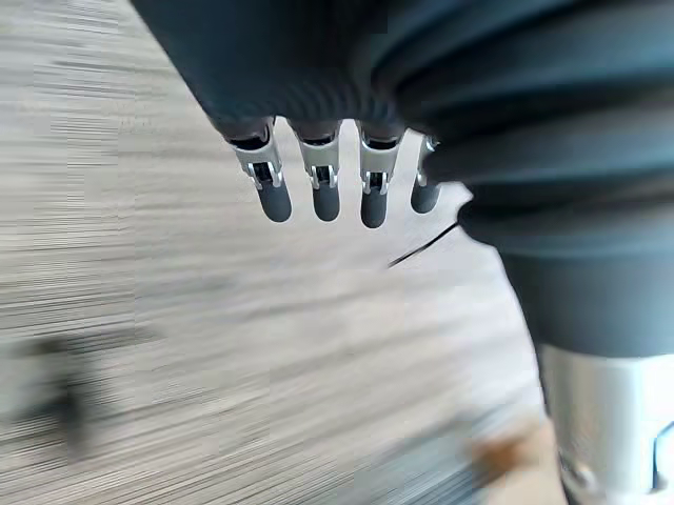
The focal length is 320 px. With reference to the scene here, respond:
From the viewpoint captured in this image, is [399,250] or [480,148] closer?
[480,148]

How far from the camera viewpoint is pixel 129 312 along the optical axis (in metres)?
0.493

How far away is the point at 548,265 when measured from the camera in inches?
3.13

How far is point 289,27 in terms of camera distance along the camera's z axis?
6.6 centimetres

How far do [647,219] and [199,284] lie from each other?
57.4 cm

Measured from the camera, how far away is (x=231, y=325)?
1.831ft

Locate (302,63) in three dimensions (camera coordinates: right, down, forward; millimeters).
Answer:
(-10, -47, 75)

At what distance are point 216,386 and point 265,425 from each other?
0.373ft

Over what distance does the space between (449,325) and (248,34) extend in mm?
791

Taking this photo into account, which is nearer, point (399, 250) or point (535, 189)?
point (535, 189)

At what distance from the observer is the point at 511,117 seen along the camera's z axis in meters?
0.067

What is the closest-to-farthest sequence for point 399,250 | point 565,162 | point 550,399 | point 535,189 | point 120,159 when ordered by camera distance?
point 565,162, point 535,189, point 550,399, point 120,159, point 399,250

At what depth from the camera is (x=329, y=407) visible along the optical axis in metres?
0.621

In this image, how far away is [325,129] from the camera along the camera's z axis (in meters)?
0.130

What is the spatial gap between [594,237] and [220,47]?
9.2 cm

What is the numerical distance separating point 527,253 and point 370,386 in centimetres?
64.7

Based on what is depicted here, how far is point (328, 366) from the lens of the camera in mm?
630

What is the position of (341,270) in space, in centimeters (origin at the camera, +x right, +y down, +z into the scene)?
(-0.9, 1.8, 67.2)

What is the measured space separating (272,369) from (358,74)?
1.901 ft

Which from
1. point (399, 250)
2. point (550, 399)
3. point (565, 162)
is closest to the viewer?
point (565, 162)

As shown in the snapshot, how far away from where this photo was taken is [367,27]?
5.9 cm

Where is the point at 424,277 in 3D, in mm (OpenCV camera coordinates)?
(191, 36, 769)

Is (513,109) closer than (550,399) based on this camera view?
Yes
